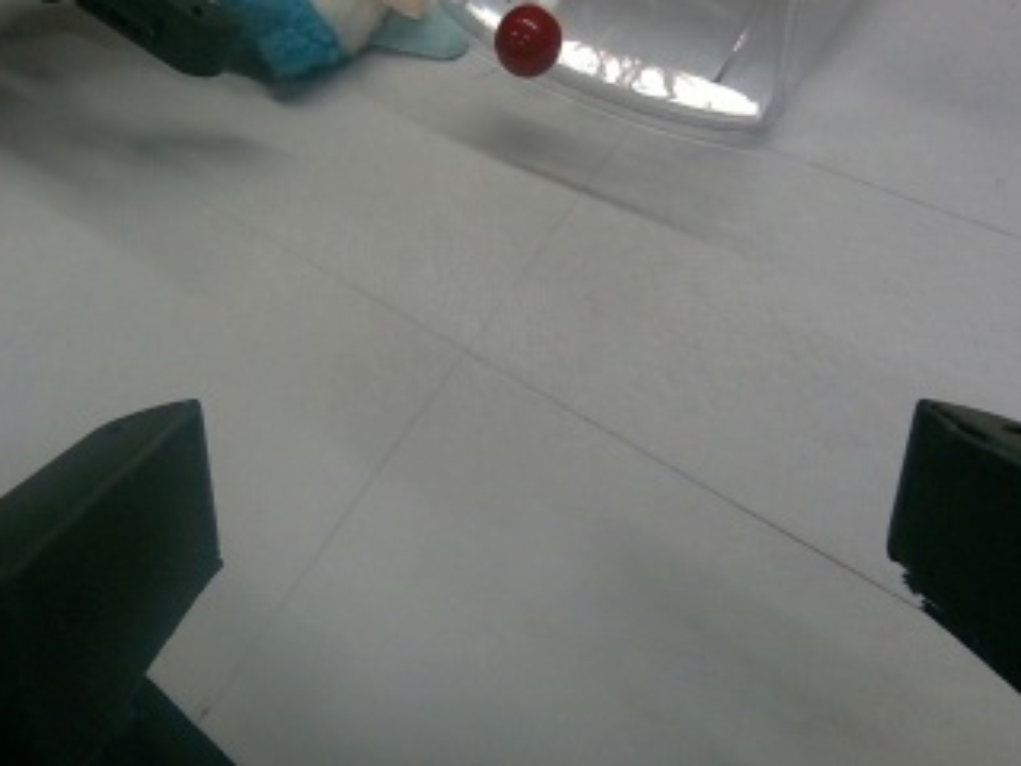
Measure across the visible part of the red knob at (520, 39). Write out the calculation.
Real span ≈ 1.6 cm
Edge pixels: (496, 39), (559, 39)
Span in pixels = 559 - 496 = 63 px
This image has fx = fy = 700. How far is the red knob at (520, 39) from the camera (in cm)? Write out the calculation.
Depth = focal length * real span / span in pixels = 700 * 1.6 / 63 = 17.8 cm
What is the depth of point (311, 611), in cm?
16.5
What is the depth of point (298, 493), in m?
0.18
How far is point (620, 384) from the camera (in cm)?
17.2
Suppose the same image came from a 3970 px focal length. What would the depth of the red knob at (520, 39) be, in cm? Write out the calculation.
Depth = focal length * real span / span in pixels = 3970 * 1.6 / 63 = 100.8 cm
